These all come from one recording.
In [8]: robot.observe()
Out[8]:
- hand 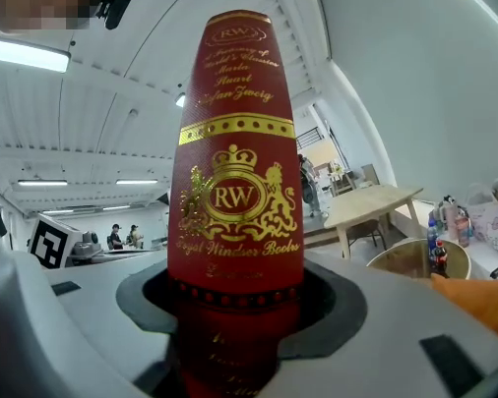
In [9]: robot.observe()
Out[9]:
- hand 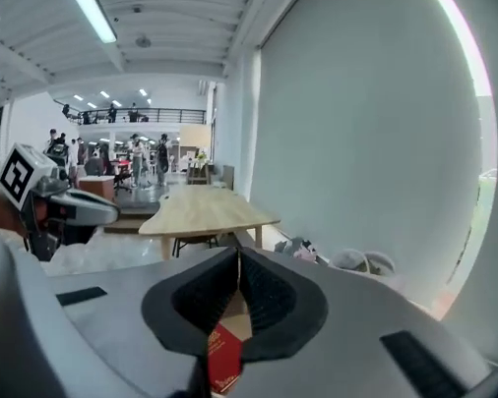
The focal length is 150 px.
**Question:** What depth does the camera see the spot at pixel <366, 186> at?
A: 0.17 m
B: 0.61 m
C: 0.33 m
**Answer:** B: 0.61 m

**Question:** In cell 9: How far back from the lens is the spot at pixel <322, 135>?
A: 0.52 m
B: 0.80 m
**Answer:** B: 0.80 m

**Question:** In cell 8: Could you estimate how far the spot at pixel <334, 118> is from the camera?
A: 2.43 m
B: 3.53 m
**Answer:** A: 2.43 m

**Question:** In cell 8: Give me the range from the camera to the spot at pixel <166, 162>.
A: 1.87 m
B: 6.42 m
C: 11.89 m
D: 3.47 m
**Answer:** D: 3.47 m

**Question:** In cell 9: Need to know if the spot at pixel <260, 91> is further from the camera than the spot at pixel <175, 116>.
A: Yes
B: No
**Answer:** B: No

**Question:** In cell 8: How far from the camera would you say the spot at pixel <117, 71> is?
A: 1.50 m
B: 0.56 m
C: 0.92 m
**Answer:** C: 0.92 m

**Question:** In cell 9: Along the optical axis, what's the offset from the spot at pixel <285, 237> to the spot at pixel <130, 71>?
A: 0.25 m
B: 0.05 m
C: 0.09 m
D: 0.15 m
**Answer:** A: 0.25 m

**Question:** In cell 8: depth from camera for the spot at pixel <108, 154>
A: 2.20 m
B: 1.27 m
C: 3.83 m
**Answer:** A: 2.20 m

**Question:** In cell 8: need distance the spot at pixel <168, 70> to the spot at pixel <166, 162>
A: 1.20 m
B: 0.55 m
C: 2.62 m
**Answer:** C: 2.62 m

